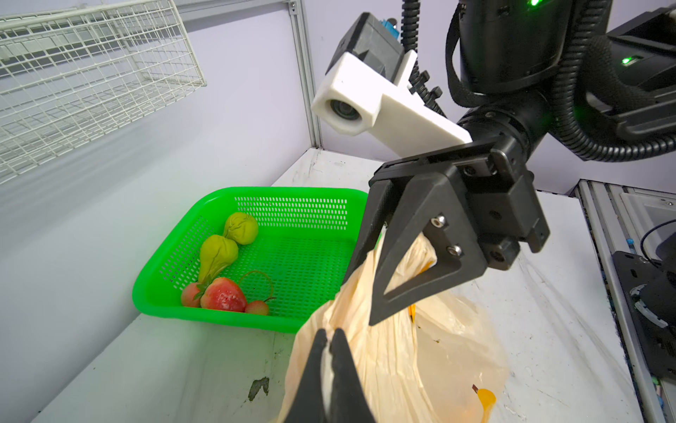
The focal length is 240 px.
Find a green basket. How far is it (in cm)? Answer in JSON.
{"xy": [301, 249], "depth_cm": 49.8}
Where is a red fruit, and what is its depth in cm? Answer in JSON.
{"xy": [224, 295], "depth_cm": 38.8}
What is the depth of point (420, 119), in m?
0.126
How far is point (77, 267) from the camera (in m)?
0.360
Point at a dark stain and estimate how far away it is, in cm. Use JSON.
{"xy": [259, 384], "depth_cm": 33.9}
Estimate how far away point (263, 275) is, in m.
0.459
